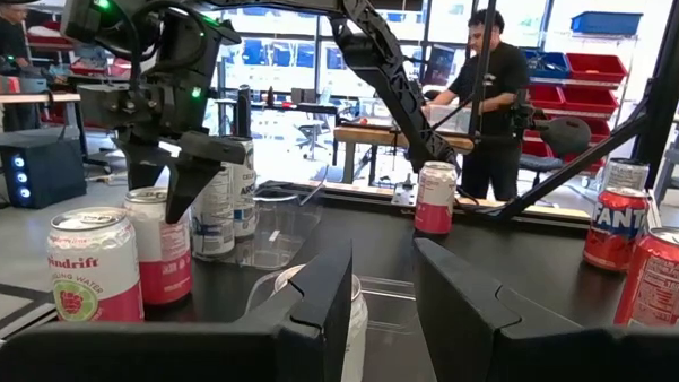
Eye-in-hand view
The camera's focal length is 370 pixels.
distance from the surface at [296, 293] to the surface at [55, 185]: 456.1 centimeters
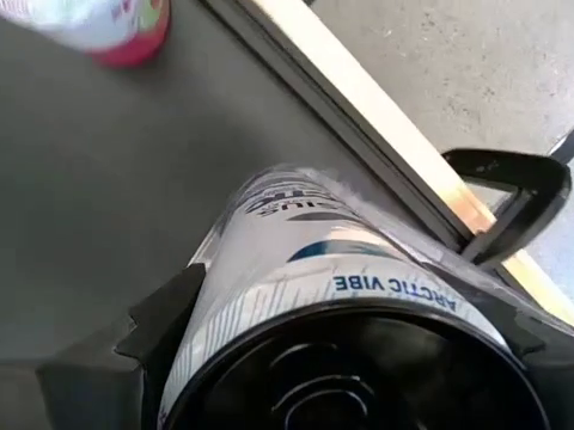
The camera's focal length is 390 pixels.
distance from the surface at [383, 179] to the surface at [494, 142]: 111.4 centimeters
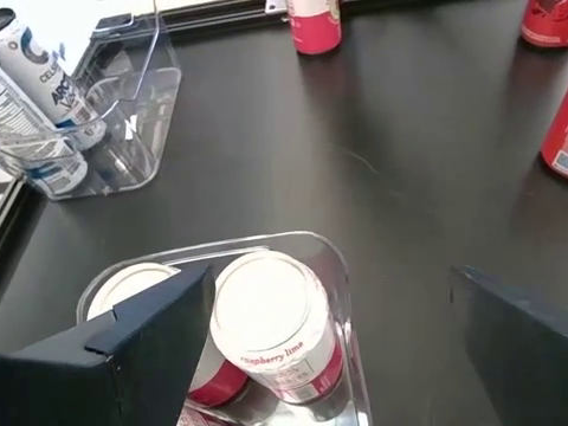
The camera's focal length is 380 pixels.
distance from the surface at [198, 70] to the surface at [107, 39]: 18.5 centimeters
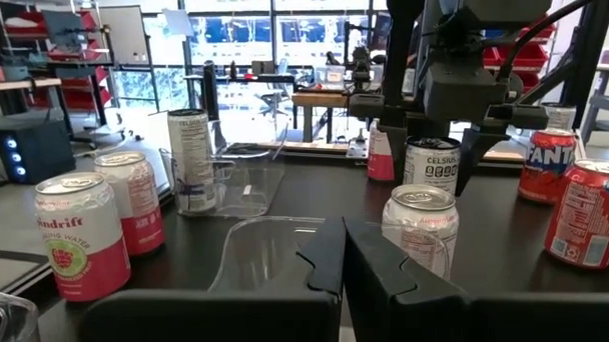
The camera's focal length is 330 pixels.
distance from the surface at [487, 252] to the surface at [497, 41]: 29.1 centimeters
